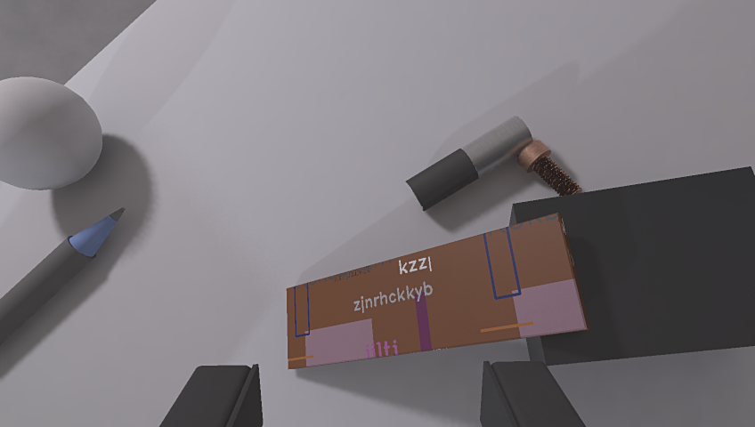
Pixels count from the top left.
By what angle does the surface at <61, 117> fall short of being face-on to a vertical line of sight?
65 degrees
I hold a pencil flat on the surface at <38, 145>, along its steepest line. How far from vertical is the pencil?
27 degrees
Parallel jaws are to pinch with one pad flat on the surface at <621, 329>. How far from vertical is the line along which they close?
0 degrees
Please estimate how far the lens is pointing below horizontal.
67 degrees
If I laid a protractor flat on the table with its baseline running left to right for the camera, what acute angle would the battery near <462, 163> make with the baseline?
29 degrees
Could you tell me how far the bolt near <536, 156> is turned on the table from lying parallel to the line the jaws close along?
55 degrees
